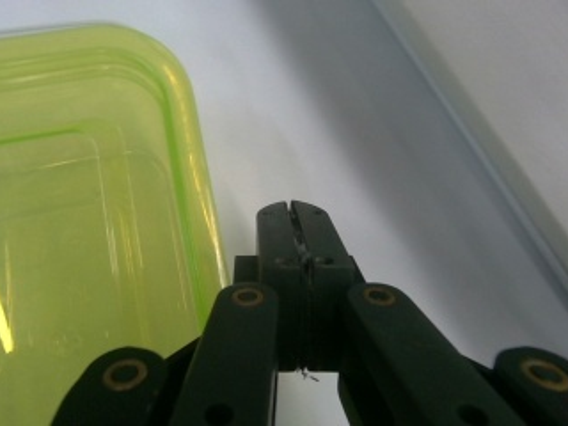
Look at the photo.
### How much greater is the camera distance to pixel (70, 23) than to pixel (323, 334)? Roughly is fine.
7 centimetres.

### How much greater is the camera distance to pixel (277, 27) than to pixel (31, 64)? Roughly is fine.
3 centimetres.

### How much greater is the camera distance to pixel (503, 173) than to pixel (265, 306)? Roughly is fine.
8 centimetres.

